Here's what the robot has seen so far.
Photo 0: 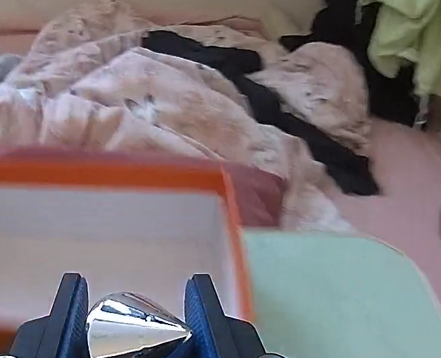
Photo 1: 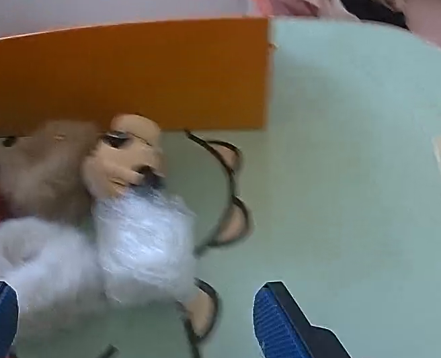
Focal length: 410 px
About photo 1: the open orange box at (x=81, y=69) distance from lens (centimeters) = 18.5
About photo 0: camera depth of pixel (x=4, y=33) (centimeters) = 131.0
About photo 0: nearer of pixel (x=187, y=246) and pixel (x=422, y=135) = pixel (x=187, y=246)
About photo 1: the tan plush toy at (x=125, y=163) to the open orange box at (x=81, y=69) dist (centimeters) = 5.9
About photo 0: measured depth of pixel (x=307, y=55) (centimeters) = 97.7
